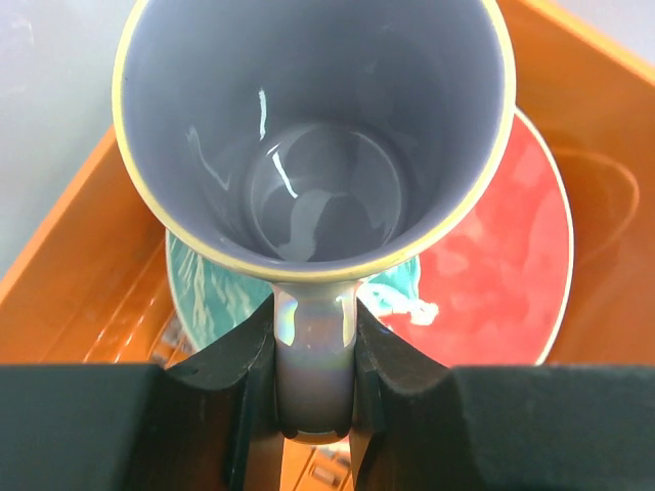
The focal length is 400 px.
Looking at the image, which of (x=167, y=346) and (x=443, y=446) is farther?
(x=167, y=346)

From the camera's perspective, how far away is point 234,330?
0.330 feet

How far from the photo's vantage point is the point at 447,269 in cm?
22.2

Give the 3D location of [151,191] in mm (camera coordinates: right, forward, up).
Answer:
(-36, 85, 12)

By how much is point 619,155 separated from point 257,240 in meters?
0.23

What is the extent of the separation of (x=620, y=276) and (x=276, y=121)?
0.22 m

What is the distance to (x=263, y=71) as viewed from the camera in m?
0.13

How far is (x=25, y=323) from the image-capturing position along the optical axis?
17.3 cm

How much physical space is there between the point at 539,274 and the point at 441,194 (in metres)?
0.14

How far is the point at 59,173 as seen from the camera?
0.31 meters

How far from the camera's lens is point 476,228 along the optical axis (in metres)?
0.23

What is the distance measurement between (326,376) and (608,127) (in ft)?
0.76

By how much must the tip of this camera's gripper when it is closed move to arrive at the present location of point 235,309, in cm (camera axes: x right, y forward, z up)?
(-3.8, 4.0, -1.0)

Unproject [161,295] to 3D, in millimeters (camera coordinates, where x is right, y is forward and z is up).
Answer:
(-117, 296, -34)

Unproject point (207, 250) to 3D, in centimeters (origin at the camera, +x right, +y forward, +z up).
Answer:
(-2.3, 8.1, 0.0)

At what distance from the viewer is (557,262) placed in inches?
8.39

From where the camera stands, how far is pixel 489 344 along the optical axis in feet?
0.69

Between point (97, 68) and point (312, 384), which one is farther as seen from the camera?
point (97, 68)

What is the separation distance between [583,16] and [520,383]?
0.31m

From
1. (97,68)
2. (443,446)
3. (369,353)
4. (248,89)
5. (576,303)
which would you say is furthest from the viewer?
(97,68)

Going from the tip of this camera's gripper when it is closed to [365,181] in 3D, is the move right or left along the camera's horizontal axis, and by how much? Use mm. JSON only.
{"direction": "right", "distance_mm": 19}

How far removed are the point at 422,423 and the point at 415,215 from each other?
0.09m

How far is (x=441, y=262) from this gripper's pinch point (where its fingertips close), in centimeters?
10.2

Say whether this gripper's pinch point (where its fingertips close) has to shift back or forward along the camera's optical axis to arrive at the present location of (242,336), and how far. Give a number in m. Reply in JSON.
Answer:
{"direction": "back", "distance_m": 0.052}

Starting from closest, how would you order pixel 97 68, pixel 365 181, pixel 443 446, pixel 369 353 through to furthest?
pixel 443 446
pixel 369 353
pixel 365 181
pixel 97 68

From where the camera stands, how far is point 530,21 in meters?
0.20
